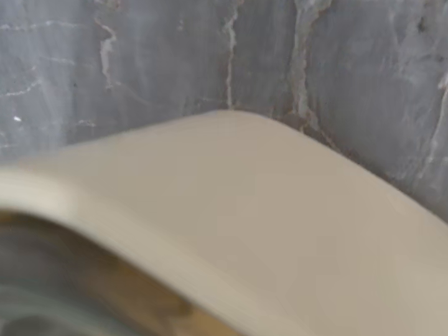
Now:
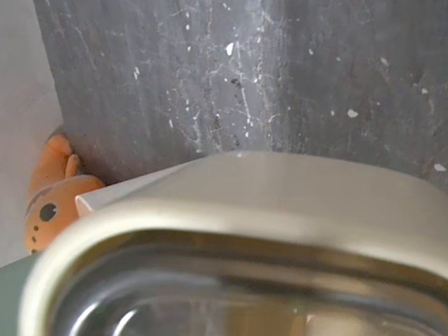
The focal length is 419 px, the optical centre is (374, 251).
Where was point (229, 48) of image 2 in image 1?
out of view
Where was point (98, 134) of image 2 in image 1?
out of view
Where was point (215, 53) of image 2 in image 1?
out of view
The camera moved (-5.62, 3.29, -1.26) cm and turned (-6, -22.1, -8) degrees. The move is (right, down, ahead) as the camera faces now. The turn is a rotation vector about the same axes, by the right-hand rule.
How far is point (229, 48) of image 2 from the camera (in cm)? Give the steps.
Match in image 1: out of view, so can't triangulate
Depth by eye ≈ 26.4 cm
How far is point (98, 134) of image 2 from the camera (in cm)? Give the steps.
Match in image 1: out of view, so can't triangulate
Depth by eye ≈ 47.4 cm
